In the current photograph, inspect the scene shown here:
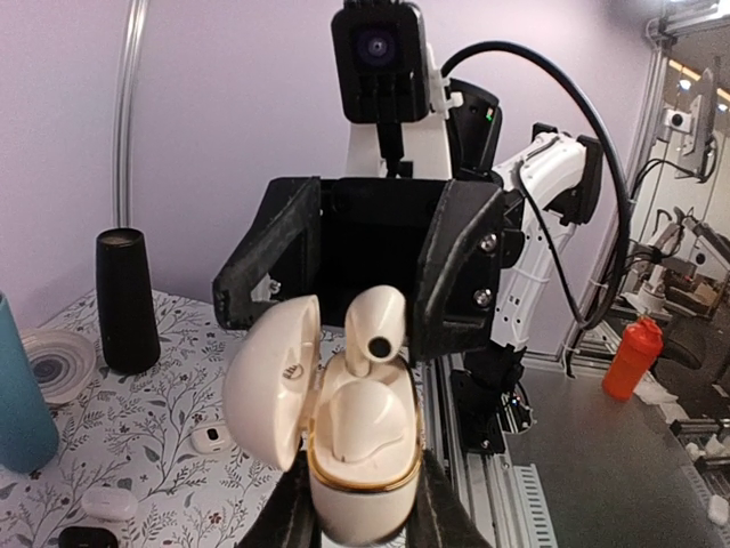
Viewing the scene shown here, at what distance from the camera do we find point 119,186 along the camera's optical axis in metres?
0.720

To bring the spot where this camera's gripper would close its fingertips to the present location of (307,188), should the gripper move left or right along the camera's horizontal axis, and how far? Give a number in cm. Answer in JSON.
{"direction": "left", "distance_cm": 2.2}

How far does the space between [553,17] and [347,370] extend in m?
0.742

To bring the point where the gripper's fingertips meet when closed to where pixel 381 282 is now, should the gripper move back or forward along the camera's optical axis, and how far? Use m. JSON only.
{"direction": "forward", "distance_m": 0.078}

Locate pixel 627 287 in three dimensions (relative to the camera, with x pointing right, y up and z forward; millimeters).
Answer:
(1013, -69, 1243)

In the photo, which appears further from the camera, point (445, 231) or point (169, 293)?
point (169, 293)

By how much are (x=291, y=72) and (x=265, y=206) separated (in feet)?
1.954

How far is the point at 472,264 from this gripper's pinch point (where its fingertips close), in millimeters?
82

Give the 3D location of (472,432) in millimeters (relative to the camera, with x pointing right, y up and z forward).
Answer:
(168, -246, 537)

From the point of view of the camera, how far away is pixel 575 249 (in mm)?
690

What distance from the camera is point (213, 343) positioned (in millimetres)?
645

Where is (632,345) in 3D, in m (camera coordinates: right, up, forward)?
(0.538, -0.151, 0.635)

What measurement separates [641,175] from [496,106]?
0.601m

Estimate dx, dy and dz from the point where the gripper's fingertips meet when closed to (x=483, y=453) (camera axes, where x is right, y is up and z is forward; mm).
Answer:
(176, -216, 410)

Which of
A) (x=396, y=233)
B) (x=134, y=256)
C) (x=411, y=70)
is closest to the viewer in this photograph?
(x=411, y=70)

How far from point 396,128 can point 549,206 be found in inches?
14.57

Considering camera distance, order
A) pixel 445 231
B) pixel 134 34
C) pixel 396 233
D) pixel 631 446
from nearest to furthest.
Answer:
pixel 445 231 → pixel 396 233 → pixel 631 446 → pixel 134 34

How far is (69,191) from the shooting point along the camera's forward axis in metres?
0.580

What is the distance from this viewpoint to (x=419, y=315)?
3.59 inches

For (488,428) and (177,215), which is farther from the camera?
(177,215)

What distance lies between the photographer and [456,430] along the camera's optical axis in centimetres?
54.8

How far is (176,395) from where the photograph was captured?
0.508 m

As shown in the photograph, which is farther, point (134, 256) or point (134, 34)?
point (134, 34)

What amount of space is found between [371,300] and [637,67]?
793mm

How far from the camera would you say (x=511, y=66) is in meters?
0.589

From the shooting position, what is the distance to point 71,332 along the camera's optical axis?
533mm

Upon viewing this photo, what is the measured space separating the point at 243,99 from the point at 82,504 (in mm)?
681
